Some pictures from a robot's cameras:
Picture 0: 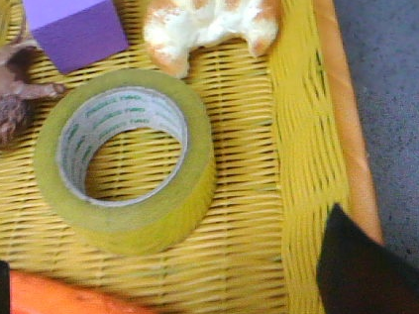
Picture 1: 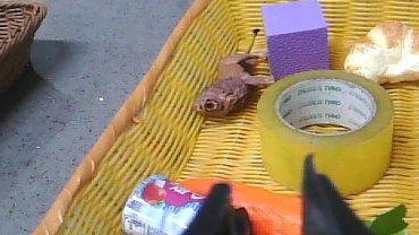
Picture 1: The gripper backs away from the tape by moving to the left.
